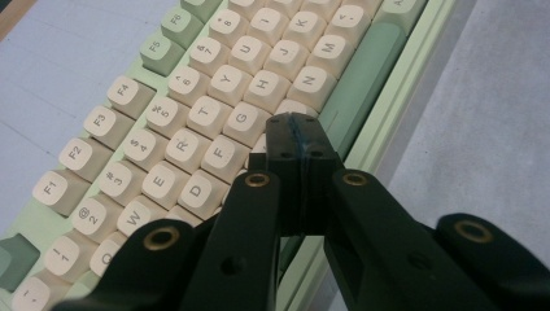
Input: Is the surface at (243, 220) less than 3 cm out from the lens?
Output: no
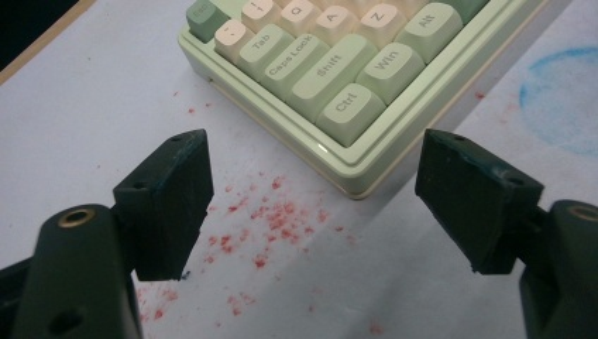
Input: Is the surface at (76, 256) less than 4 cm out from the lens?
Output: no
